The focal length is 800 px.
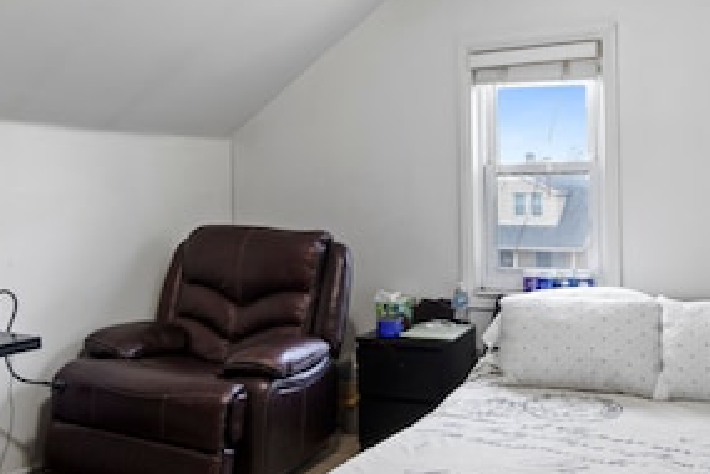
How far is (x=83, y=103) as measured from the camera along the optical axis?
3696 millimetres

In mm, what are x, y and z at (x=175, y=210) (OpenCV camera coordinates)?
(-994, -147, 4451)

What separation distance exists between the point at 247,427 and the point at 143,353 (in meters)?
0.74

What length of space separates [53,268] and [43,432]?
0.77 m

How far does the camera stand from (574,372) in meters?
2.99

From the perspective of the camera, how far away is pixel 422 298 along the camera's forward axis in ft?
13.9

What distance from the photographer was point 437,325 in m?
3.90

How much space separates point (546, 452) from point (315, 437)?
1.57m

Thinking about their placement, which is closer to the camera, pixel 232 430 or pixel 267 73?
pixel 232 430

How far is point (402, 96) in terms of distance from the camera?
13.9 feet

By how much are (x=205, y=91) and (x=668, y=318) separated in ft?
8.23

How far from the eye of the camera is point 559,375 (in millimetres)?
3007

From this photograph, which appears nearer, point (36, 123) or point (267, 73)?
point (36, 123)

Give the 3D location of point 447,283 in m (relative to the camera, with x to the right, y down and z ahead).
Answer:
(0.48, 0.24, 4.17)

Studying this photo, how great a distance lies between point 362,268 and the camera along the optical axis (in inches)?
173

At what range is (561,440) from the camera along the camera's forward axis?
2.44 metres

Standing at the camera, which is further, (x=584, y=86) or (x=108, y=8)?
(x=584, y=86)

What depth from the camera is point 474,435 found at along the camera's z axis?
2493 mm

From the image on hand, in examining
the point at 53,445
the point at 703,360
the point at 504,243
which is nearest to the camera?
the point at 703,360

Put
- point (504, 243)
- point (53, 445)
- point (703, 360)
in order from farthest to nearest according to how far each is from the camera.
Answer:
point (504, 243) → point (53, 445) → point (703, 360)

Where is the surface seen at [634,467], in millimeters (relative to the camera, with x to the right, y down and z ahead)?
(768, 632, 2202)

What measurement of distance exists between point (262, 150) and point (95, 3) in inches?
66.7

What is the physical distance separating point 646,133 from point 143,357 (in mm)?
2532
